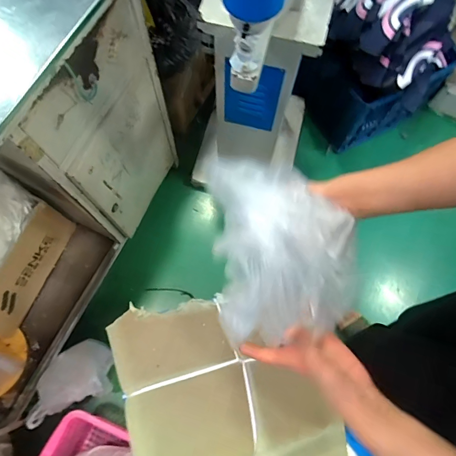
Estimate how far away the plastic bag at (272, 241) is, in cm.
39.6
